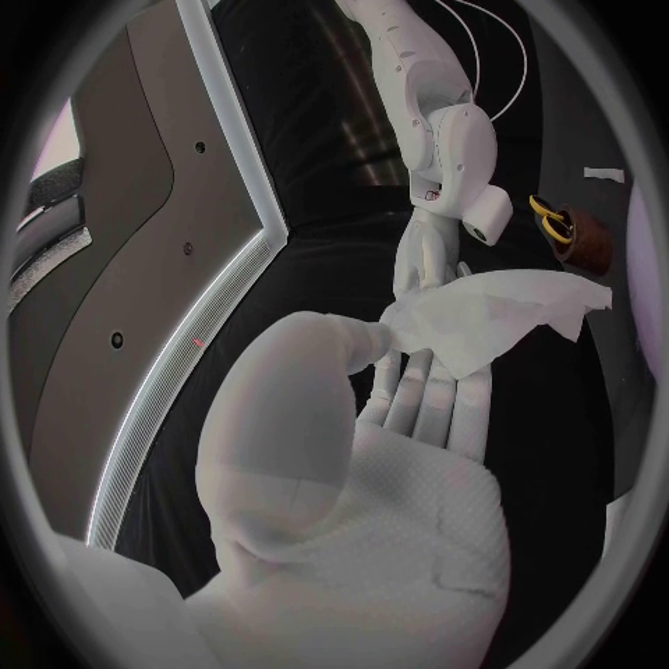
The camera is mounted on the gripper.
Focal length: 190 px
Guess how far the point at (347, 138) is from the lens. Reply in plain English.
34.8 inches or so.
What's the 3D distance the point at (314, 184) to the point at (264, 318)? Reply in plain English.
Close to 32.2 inches.
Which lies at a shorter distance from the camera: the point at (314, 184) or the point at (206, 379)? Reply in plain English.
The point at (206, 379) is the nearer one.
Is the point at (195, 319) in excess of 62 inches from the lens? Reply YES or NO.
NO
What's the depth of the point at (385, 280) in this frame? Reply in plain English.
Looks like 34.7 inches.
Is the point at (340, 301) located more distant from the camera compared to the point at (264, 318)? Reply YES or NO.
NO
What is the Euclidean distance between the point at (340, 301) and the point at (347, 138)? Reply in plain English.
31.2 inches
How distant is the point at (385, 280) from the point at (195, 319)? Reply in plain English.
It comes to 45.4 inches.
